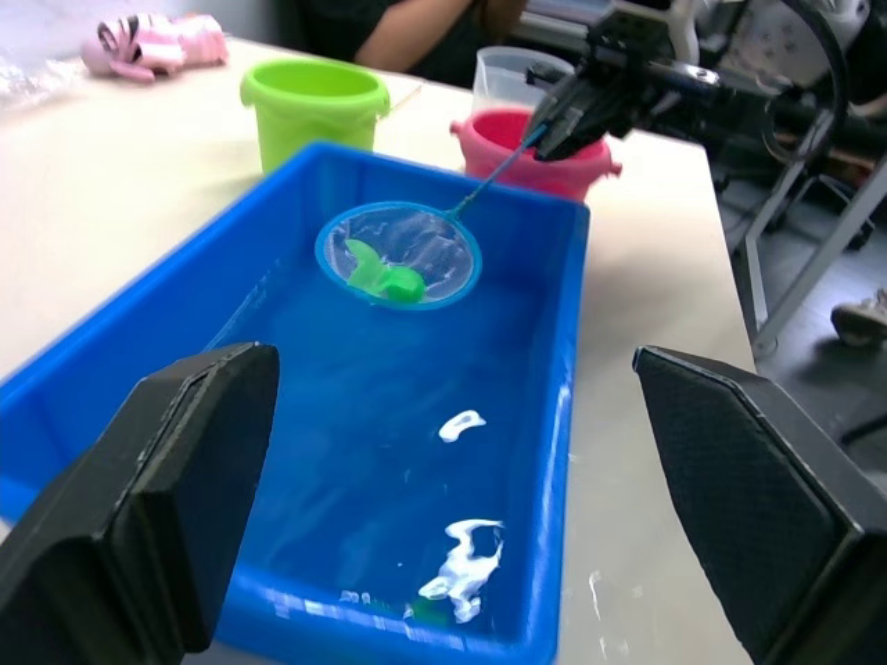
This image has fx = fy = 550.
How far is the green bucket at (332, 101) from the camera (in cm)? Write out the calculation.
Real size ≈ 11.0 cm
Endpoints: (257, 119), (385, 90)
Size in the image = √((385 − 257)² + (119 − 90)²) = 131 px
Distance from the camera = focal length × real size / size in the image = 550 × 11.0 / 131 = 46.2 cm
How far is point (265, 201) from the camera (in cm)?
32.2
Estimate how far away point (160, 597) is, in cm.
6.2
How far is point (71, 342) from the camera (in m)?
0.21
